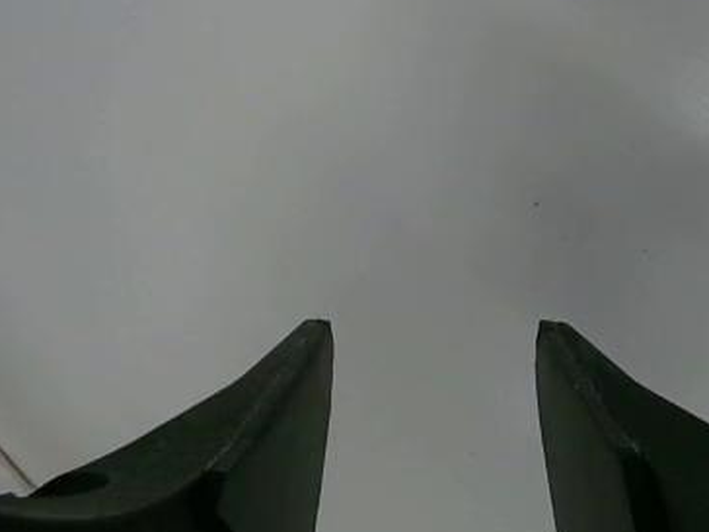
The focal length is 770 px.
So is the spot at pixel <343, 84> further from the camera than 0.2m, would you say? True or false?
True
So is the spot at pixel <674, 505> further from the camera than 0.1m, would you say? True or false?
False
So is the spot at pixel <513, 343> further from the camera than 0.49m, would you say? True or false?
False
